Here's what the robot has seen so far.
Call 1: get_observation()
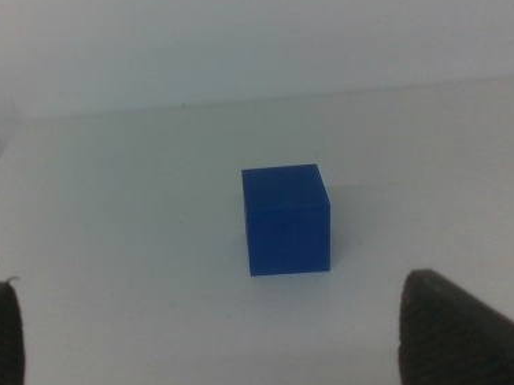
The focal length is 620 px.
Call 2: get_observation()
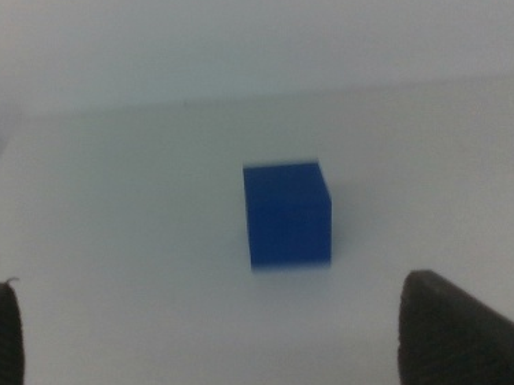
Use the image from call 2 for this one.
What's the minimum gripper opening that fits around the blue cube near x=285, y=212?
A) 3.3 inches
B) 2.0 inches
B
